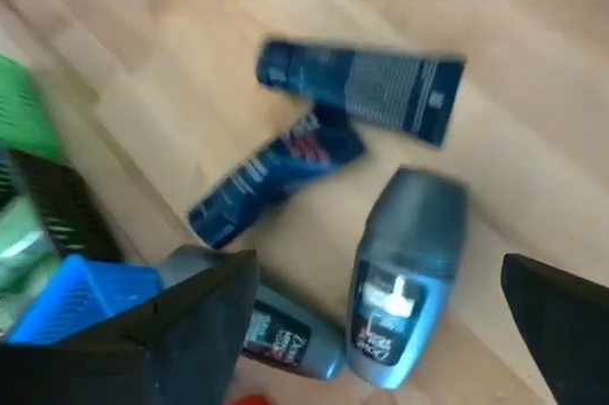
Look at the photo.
Approaching the dark grey bottle at <294, 341> to sweep it apart from the grey roll-on bottle at <409, 249>: come at it from the left or right, in camera terms?
right

To keep the grey roll-on bottle at <409, 249> in view, which half of the photo should you cover, the right or left?
left

